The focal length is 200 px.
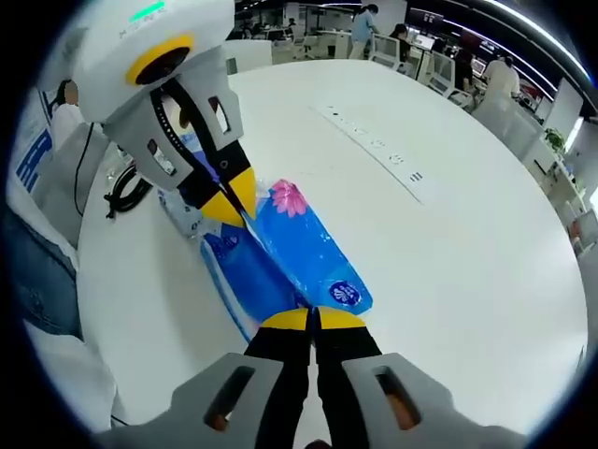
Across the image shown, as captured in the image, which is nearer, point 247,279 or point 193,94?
point 193,94

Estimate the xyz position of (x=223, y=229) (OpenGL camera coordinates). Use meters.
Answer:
(-0.078, -0.010, -0.169)

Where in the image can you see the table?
(486, 272)

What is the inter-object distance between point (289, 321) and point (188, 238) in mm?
167

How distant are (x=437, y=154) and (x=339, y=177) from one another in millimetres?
211

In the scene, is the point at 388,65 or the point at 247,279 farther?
the point at 388,65

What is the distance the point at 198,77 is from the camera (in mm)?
78

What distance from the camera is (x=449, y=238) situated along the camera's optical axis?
0.652ft

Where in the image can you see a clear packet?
[179,210]

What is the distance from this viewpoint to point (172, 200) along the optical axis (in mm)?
211

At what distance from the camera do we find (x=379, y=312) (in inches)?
6.19

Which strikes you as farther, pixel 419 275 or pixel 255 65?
pixel 255 65

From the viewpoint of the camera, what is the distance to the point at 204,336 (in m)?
0.14

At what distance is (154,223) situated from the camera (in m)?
0.20

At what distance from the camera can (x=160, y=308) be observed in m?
0.15

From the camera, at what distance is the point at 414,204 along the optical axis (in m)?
0.23

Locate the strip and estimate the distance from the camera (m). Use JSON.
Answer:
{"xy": [374, 145], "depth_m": 0.290}

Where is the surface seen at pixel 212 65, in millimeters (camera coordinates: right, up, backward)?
(-56, 89, -79)

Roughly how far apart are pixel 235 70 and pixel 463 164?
223.0cm

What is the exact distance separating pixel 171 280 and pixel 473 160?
1.807 ft

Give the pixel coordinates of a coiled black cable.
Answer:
(118,192)
